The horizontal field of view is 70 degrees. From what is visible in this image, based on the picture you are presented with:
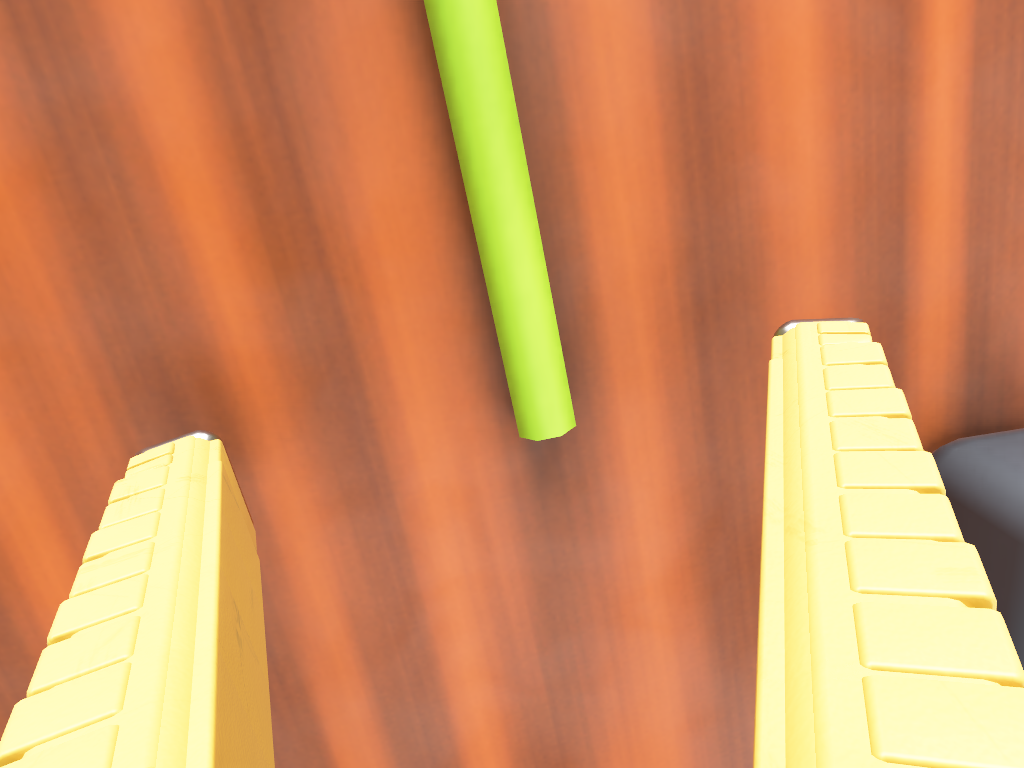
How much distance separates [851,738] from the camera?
0.202 ft

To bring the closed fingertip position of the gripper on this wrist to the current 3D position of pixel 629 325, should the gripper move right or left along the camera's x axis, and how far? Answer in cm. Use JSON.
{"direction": "right", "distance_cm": 3.4}

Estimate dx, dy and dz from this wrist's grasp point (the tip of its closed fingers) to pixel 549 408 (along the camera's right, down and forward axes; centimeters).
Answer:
(1.2, -0.5, 1.4)

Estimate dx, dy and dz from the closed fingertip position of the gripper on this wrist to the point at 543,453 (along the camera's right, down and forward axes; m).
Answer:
(0.011, 0.008, 0.035)

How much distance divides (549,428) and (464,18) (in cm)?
9.4

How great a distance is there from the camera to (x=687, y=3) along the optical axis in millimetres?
171

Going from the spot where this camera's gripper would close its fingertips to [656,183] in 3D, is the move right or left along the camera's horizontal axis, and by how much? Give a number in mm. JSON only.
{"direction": "right", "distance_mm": 39}

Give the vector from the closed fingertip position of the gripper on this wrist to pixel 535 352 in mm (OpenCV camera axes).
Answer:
(8, -18, 8)

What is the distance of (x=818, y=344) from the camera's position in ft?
0.463

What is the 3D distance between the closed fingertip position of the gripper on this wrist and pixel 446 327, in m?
0.035

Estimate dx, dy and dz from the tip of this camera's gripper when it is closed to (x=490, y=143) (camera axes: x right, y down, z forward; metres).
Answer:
(-0.002, -0.063, -0.009)

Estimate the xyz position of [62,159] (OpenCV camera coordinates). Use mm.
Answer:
(-99, -49, 161)

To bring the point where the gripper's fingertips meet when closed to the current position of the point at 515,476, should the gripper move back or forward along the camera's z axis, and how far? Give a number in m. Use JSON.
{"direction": "forward", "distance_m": 0.036}

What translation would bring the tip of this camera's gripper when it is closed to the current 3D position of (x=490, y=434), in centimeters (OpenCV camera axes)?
(-0.3, 0.3, 3.0)

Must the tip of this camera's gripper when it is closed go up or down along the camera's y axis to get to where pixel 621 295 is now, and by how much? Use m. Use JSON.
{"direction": "up", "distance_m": 0.034}

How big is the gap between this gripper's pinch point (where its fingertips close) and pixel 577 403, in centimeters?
3.8

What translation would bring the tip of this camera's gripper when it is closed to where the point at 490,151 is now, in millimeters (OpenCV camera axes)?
(-2, -62, -8)

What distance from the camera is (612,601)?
22.3 centimetres
